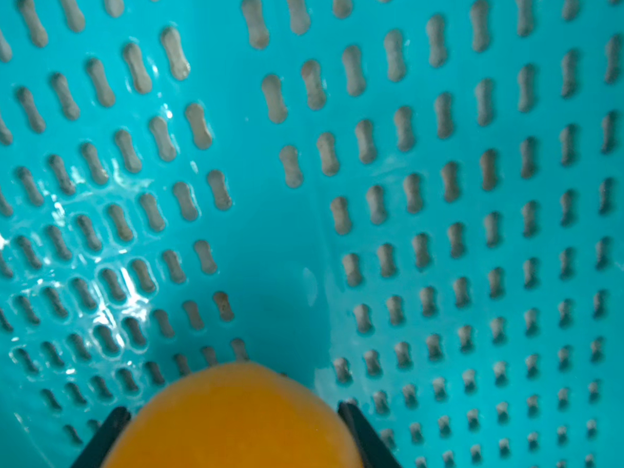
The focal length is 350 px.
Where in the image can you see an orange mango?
[230, 454]

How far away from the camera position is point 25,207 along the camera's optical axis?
7.7cm

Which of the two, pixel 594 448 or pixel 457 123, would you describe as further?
pixel 594 448

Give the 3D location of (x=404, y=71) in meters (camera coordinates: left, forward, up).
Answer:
(-0.020, 0.086, 0.035)

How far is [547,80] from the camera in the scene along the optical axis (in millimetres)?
92

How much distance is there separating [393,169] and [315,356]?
0.182 feet

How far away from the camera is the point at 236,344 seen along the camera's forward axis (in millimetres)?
105

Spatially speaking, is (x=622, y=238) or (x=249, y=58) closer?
(x=249, y=58)

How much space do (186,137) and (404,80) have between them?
5.2cm

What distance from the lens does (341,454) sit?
0.075 m

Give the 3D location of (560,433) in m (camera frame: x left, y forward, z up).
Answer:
(-0.080, 0.141, -0.062)

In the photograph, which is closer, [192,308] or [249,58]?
[249,58]

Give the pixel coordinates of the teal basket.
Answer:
[301,125]

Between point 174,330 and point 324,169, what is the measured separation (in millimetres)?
61

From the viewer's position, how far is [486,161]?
9.9 centimetres

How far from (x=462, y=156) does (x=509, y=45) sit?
0.023 metres

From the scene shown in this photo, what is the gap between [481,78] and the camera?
3.50 inches

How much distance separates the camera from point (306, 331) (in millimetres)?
106

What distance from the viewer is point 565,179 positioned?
102 mm
